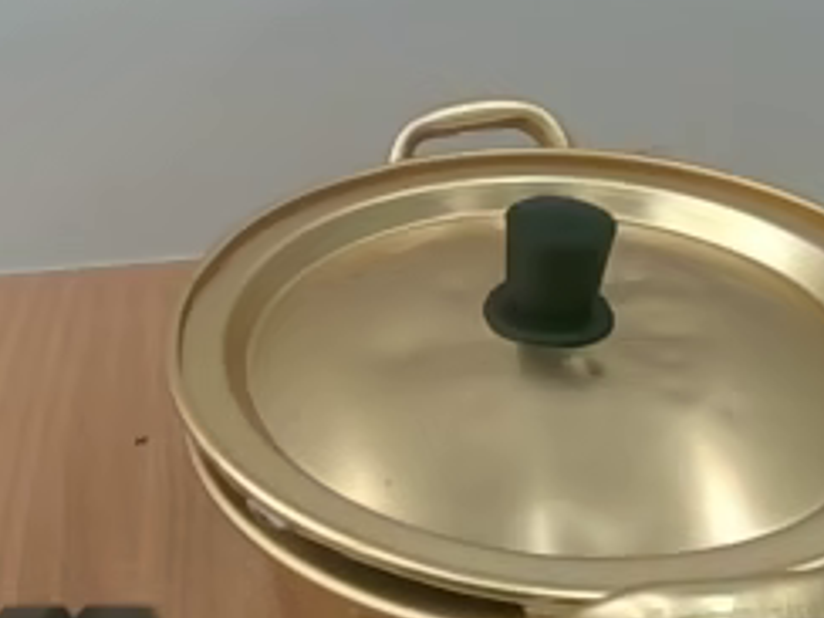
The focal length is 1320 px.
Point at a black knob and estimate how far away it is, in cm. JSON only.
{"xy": [555, 271], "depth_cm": 26.9}
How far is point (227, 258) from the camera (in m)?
0.328
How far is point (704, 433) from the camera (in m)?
0.252
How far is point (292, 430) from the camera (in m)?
0.275
